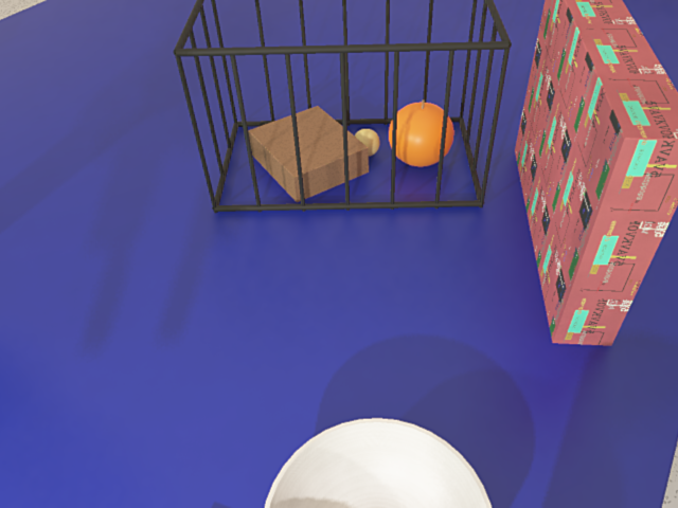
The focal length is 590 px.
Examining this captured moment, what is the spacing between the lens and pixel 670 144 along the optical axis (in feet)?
1.207

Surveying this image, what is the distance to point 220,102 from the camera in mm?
692

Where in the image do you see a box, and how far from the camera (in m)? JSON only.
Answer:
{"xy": [314, 152], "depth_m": 0.673}

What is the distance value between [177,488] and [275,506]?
95mm

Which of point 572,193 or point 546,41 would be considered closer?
point 572,193

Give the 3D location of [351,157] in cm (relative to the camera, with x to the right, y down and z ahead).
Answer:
(1.4, -11.0, 67.2)

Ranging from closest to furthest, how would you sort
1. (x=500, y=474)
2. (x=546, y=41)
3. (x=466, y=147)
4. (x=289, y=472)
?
(x=289, y=472) < (x=500, y=474) < (x=546, y=41) < (x=466, y=147)

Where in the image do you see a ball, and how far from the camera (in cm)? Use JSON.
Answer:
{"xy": [369, 140], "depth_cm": 70.3}

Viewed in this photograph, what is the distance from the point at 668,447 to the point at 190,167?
0.572 meters

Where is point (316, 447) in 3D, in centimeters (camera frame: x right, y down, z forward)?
(-1.6, 13.4, 41.2)

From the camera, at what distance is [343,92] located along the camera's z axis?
0.554m

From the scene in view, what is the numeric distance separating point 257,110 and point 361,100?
0.143 metres

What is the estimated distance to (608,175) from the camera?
39.4 centimetres

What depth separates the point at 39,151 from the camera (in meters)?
0.760

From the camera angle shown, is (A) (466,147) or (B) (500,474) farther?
(A) (466,147)

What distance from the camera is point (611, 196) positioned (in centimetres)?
40.0

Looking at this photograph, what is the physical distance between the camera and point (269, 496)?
1.257ft

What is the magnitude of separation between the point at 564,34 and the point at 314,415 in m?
0.392

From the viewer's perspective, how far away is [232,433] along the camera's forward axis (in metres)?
0.470
